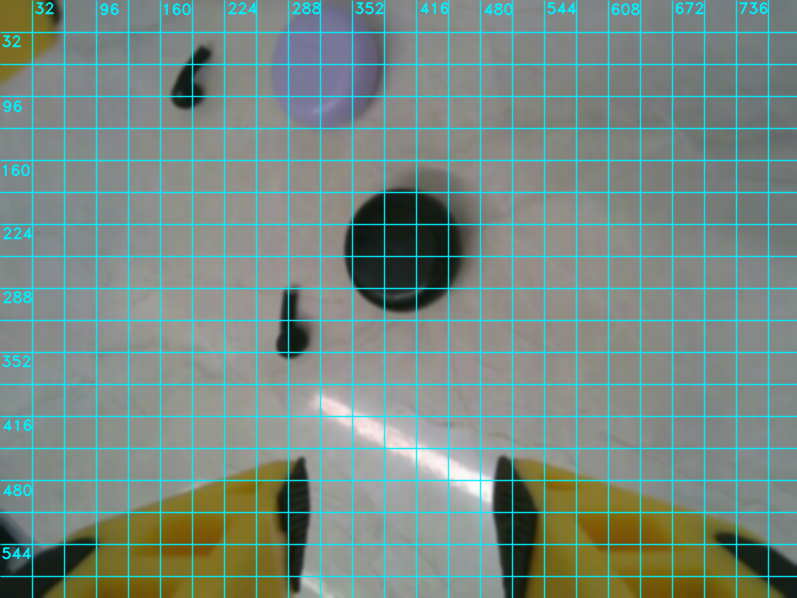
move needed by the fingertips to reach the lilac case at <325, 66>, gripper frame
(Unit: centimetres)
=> 2.9 left; 7.0 up; 15.2 forward
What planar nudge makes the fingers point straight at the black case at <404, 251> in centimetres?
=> 0.2 right; 0.6 up
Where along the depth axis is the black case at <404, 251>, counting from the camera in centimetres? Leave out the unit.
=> 19.0
